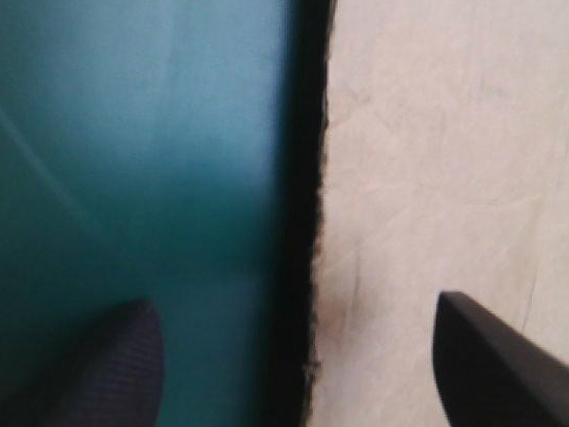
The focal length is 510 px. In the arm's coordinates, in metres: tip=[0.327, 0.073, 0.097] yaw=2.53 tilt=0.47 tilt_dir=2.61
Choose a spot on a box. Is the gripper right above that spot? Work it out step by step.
Box: pixel (459, 167)
Going straight down, the gripper lands at: (257, 296)
Error right in the image ≈ 0.071 m
Error up in the image ≈ 0.026 m
Image right, in the arm's axes = (cos(yaw), sin(yaw)) = (cos(2.53), sin(2.53)) = (-0.819, 0.574)
Image up, in the arm's axes = (-sin(yaw), cos(yaw)) = (-0.574, -0.819)
Move = error right × image right + error up × image up = 0.071 × (-0.819, 0.574) + 0.026 × (-0.574, -0.819) = (-0.073, 0.019) m
Target = tip + move = (0.327, 0.073) + (-0.073, 0.019) = (0.254, 0.092) m
Distance to move = √((-0.073)² + 0.019²) = 0.075 m
Lined up (within 0.02 m)? 0.075 ≥ 0.02, so no
